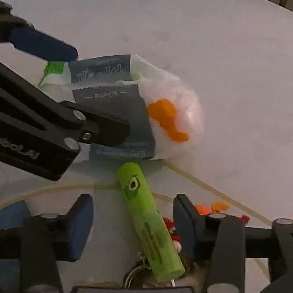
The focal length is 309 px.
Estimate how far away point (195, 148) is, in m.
0.231
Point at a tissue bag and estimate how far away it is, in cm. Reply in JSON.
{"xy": [136, 100], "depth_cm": 18.6}
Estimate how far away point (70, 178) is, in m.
0.215
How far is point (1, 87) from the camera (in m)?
0.131
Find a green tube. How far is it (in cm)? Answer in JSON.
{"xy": [149, 224], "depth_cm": 17.0}
